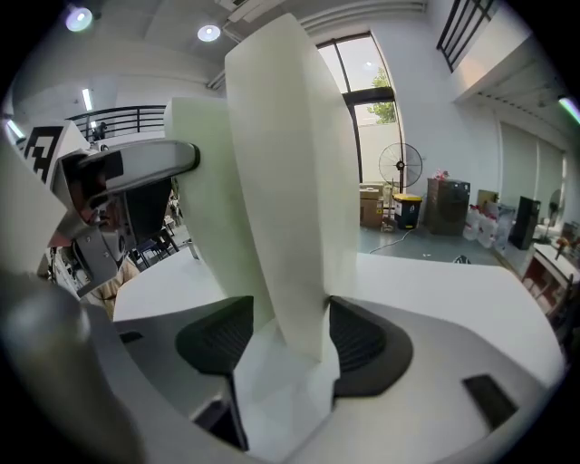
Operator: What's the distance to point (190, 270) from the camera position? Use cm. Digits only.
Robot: 38.8
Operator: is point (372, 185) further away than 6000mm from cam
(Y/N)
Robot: N
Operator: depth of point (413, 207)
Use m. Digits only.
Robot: 1.684
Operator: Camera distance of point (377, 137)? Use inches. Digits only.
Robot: 88.0
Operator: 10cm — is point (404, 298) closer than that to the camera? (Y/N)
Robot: N
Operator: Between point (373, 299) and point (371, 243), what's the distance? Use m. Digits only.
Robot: 1.826
